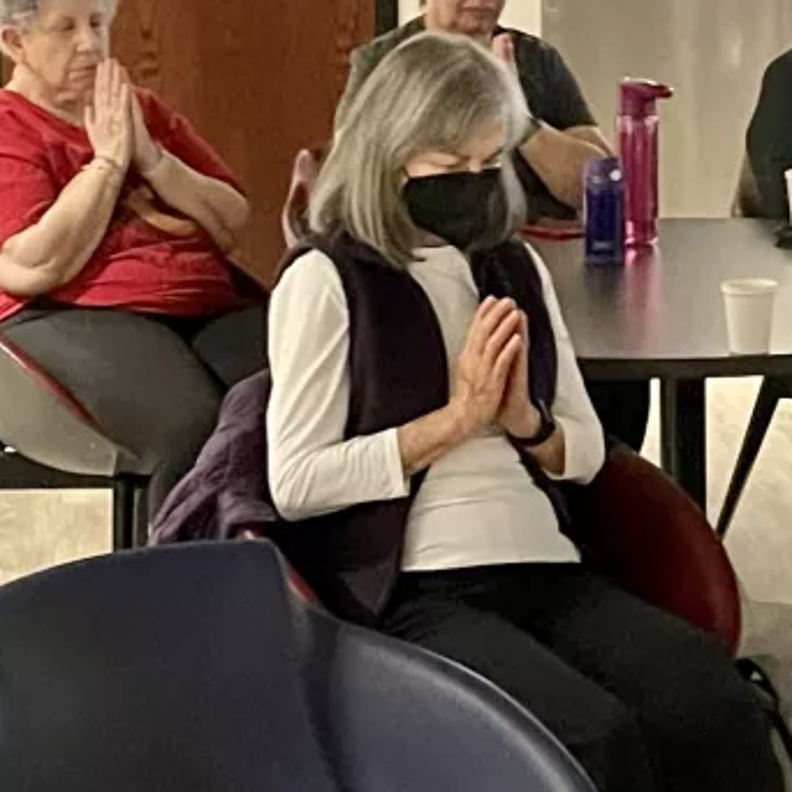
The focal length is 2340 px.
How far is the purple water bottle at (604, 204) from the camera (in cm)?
338.7
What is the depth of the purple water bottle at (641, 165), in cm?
350.0
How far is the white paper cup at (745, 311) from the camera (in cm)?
282.6
